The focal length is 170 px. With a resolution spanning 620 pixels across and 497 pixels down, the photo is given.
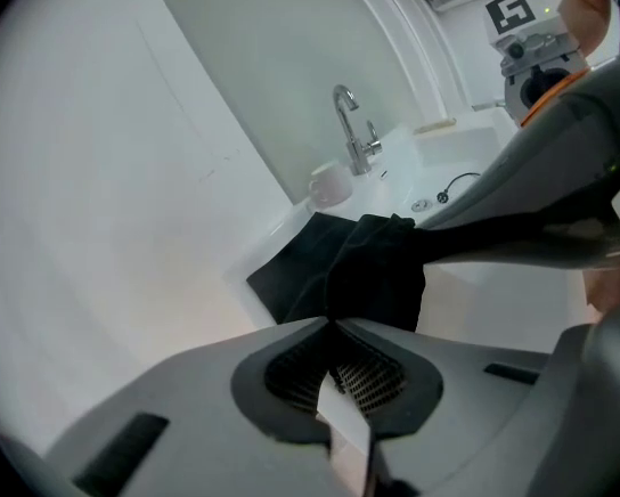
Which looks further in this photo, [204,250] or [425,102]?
[425,102]

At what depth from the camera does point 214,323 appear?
37.8 centimetres

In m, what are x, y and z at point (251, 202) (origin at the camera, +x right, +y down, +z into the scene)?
(-0.135, -0.103, 0.378)

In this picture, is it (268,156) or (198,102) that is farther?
(268,156)

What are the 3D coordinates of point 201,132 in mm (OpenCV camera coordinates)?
(-238, -237, 292)

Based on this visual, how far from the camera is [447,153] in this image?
18.72 inches

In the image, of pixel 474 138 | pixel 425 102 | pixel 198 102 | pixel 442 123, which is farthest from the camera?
pixel 425 102

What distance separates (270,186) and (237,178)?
0.078m

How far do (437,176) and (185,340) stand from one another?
2.937 ft

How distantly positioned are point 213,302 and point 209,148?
0.336 m

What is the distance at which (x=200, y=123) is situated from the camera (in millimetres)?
285

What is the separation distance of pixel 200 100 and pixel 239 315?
0.495 meters

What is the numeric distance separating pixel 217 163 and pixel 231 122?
0.335 feet

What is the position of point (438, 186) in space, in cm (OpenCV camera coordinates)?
(41.5, -19.9, 44.7)

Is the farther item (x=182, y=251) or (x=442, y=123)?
(x=442, y=123)

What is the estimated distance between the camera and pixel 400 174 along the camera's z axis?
494mm

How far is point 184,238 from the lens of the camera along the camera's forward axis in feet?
1.051

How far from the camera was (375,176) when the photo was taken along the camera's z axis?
0.450 meters

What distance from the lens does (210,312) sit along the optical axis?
0.370 metres

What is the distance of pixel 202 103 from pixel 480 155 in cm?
85.9

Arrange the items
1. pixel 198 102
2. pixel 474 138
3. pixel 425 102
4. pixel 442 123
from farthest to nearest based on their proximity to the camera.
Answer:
pixel 425 102 → pixel 442 123 → pixel 474 138 → pixel 198 102

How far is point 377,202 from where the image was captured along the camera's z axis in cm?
44.2

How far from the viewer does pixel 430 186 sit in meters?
0.468
